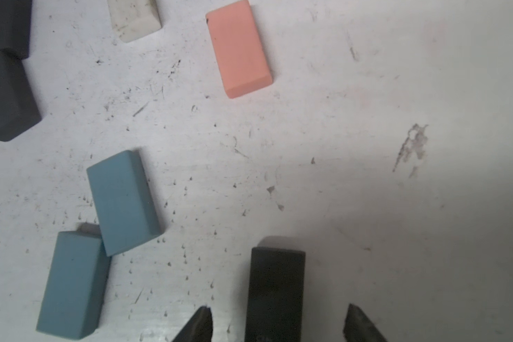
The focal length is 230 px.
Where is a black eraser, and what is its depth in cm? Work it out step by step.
Location: (275, 285)
Opposite edges: (247, 304), (302, 308)
Size in pixels = sqrt((302 - 247)**2 + (308 - 304)**2) = 55 px
Actual size ~ 2.5 cm
Distance = focal length * actual size / size in pixels = 230 * 2.5 / 55 = 10.5 cm
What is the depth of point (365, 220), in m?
0.11
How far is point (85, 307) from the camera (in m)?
0.11
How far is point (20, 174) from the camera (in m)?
0.14
